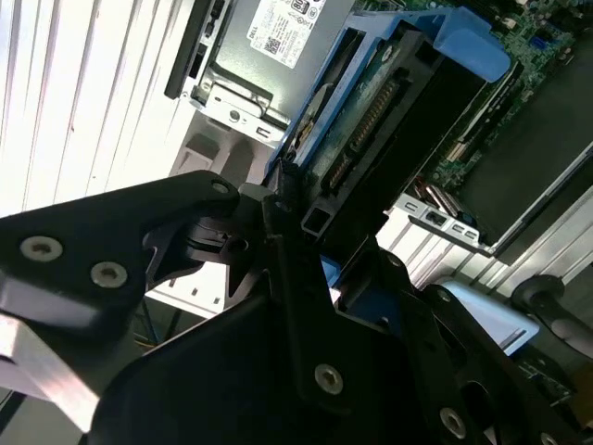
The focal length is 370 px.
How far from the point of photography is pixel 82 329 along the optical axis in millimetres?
64

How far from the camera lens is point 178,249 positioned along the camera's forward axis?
10.4 centimetres

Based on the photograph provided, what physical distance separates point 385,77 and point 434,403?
0.280 feet

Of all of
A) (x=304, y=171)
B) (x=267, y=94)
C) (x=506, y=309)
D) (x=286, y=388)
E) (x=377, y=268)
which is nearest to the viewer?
(x=286, y=388)

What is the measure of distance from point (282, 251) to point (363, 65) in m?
0.08

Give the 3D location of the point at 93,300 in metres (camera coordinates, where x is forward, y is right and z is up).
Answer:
(0.062, -0.034, -0.014)

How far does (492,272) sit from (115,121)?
602 mm

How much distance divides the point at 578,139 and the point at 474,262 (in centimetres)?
29.4

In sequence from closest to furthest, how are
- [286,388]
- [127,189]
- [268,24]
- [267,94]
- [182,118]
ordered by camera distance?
[286,388] < [127,189] < [268,24] < [267,94] < [182,118]

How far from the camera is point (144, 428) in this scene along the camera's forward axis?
0.170ft

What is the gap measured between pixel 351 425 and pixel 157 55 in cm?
47.0

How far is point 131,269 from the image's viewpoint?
0.233 feet

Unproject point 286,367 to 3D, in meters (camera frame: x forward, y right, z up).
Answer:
(0.066, -0.001, -0.026)

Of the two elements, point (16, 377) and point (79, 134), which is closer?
point (16, 377)

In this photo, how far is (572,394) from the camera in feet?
6.21

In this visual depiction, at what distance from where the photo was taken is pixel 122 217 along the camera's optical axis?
0.08m

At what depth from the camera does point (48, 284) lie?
61 mm

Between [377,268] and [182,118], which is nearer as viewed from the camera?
[377,268]

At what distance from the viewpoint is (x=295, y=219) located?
11.2cm

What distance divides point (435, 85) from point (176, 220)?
7.7 cm

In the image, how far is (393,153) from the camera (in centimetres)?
10.8

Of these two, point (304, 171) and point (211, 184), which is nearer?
point (211, 184)

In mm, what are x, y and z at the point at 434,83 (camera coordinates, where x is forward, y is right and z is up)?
(99, 38, 37)
